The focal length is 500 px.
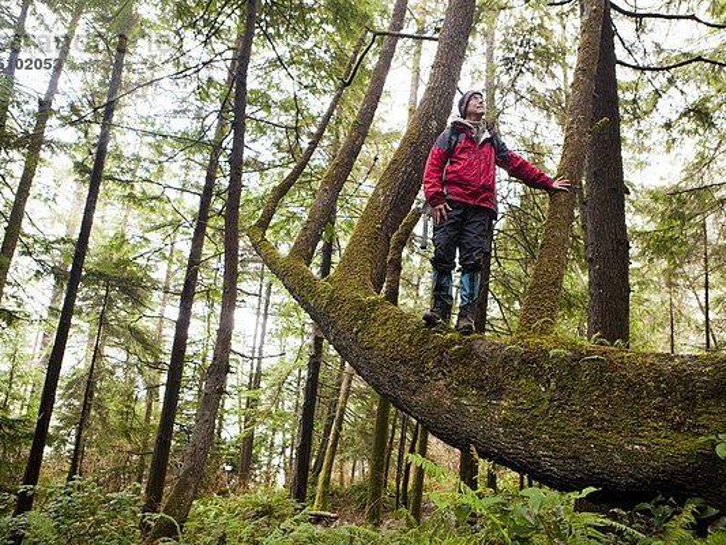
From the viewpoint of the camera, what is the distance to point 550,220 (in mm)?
2935

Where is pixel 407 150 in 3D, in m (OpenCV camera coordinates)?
(0.44, -1.19, 4.82)

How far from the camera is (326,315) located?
3.66 metres

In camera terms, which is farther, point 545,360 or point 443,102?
point 443,102

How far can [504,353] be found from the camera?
8.16 feet

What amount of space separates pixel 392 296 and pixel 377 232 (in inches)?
24.6

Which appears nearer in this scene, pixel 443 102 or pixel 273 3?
pixel 443 102

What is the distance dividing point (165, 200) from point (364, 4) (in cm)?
530

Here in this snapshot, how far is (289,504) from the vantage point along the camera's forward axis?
33.4 feet

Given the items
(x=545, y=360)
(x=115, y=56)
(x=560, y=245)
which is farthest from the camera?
(x=115, y=56)

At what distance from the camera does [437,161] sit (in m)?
3.93

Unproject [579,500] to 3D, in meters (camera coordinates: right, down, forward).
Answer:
(1.99, 2.09, 4.48)

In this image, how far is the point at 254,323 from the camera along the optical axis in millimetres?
24026

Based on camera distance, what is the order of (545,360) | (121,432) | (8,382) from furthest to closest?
(8,382), (121,432), (545,360)

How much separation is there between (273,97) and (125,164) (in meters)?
3.55

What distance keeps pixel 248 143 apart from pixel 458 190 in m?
8.25

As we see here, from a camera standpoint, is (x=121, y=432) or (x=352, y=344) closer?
(x=352, y=344)

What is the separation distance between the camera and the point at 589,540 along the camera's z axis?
238 centimetres

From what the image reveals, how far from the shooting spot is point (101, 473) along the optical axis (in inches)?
507

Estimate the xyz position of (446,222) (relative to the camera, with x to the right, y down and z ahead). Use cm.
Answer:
(66, -39, 391)

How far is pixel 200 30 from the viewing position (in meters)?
6.95

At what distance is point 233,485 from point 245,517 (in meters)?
6.25

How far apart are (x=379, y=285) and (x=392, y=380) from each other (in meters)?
2.38
